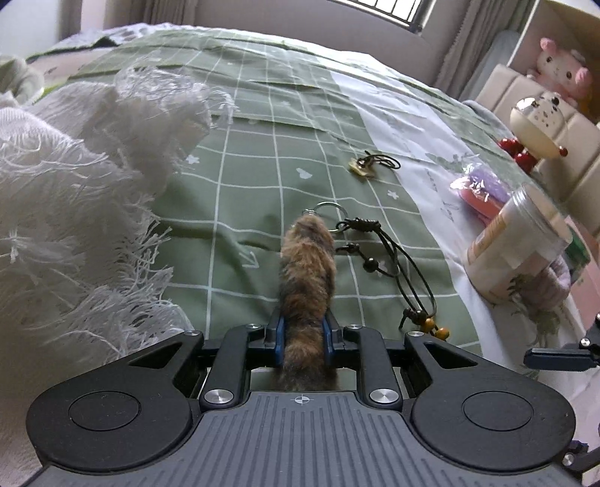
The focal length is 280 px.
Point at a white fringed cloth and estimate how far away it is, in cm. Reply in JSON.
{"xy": [86, 159], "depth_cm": 8.0}
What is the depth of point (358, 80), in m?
0.584
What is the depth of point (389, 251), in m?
0.215
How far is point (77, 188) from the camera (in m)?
0.077
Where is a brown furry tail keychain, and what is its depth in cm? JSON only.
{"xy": [307, 278], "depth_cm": 13.7}
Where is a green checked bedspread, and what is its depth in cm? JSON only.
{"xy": [313, 105], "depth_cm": 38.8}
